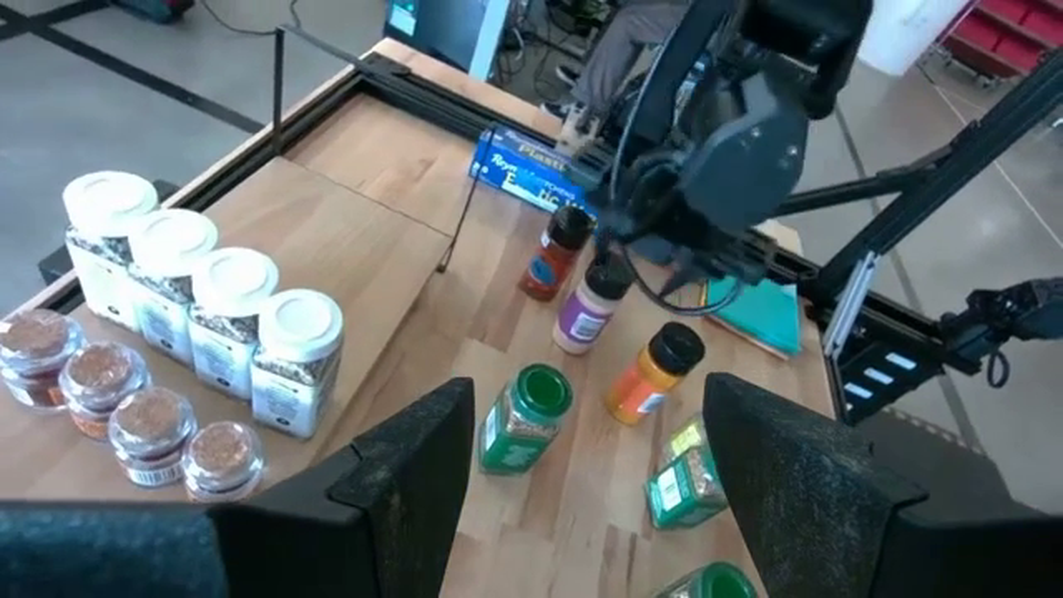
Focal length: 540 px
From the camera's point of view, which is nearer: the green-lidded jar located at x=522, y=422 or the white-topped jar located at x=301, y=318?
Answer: The white-topped jar is nearer the lens.
